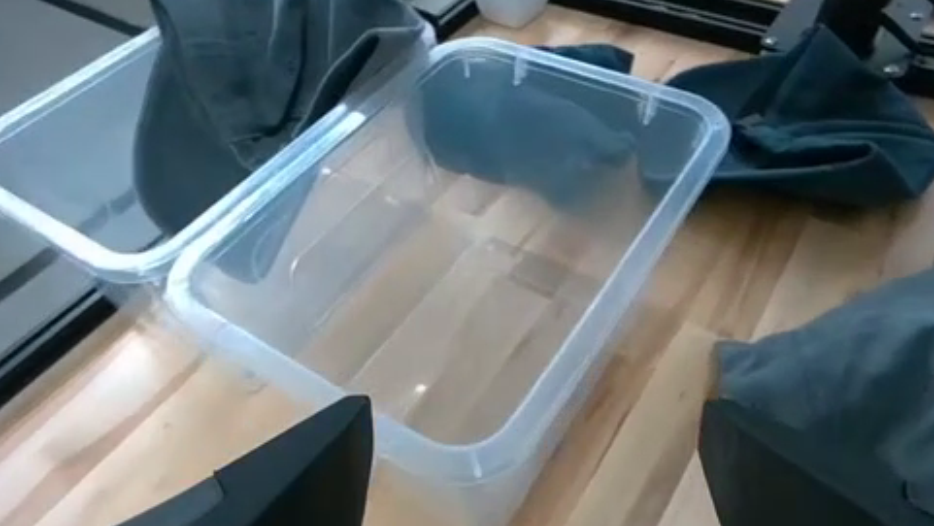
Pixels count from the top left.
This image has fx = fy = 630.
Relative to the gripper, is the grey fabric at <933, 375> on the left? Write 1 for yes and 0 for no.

0

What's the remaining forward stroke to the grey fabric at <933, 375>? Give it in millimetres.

208 mm

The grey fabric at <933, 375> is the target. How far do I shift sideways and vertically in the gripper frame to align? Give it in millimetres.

227 mm to the right, 86 mm down

